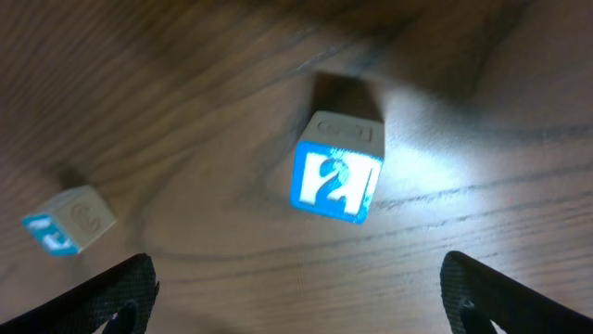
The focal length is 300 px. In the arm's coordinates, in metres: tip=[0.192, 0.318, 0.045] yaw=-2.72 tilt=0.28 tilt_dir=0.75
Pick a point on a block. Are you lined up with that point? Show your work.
Block: at (70, 221)
Going straight down, the gripper lands at: (326, 181)
Error right in the image ≈ -0.145 m
Error up in the image ≈ -0.038 m
Image right, in the arm's axes = (cos(yaw), sin(yaw)) = (cos(-2.72), sin(-2.72)) = (-0.912, -0.409)
Image up, in the arm's axes = (-sin(yaw), cos(yaw)) = (0.409, -0.912)
Move = error right · image right + error up · image up = -0.145 · (-0.912, -0.409) + (-0.038) · (0.409, -0.912) = (0.117, 0.094) m
New position = tip + move = (0.192, 0.318) + (0.117, 0.094) = (0.309, 0.412) m
Distance to move = √(0.117² + 0.094²) = 0.150 m
Lined up (within 0.02 m)? 0.150 ≥ 0.02, so no
